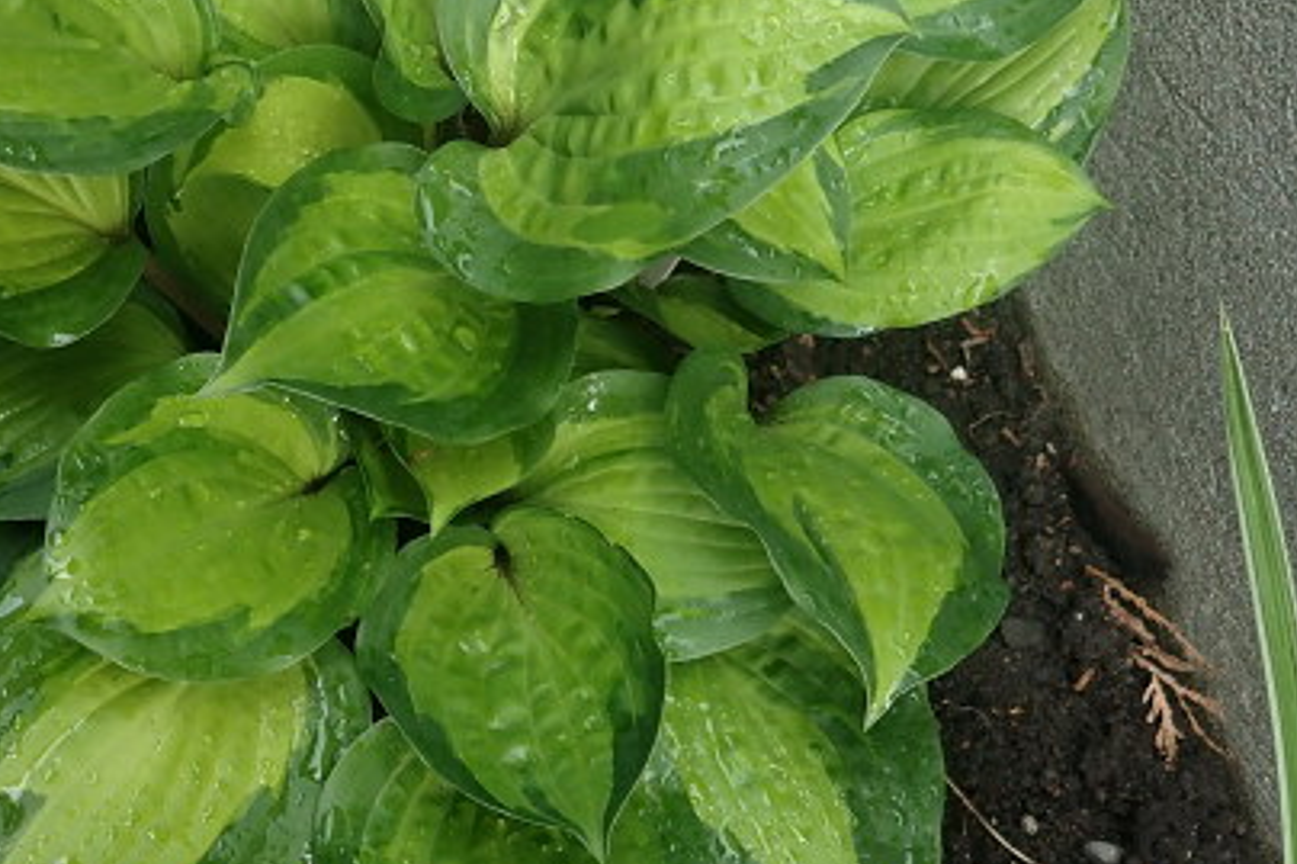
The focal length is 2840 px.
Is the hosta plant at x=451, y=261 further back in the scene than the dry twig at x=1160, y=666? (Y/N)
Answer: N
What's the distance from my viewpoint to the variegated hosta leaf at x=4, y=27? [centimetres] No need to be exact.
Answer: That's 79 cm.
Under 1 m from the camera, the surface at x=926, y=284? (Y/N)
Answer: Y
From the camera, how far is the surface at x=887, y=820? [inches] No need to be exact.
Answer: Its depth is about 33 in.
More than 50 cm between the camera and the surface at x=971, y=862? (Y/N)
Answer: Y
